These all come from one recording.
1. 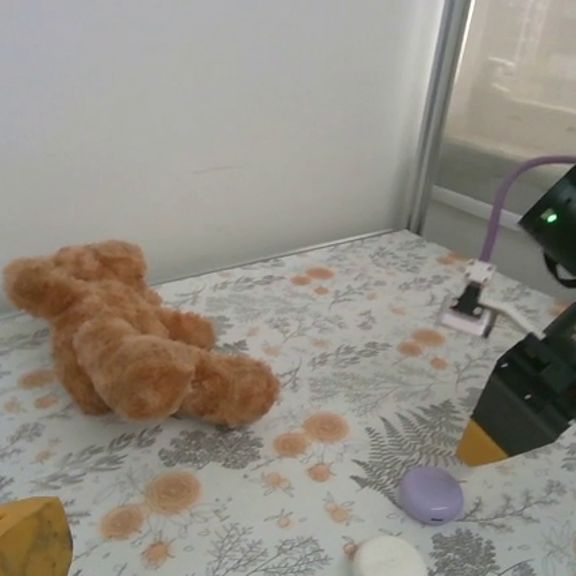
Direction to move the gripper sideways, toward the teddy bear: left.
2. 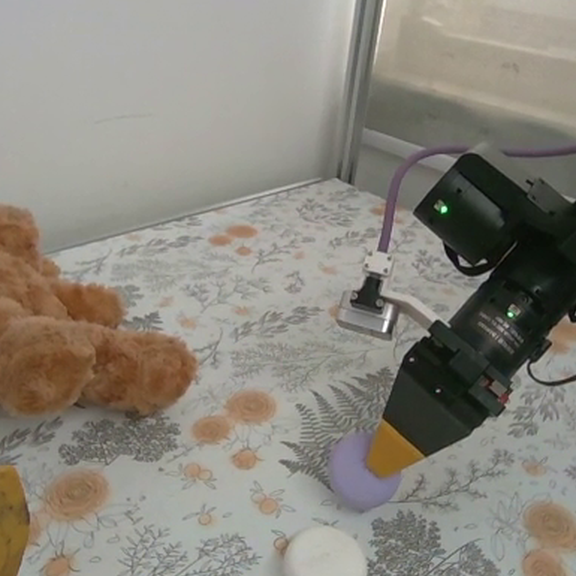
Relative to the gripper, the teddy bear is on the left.
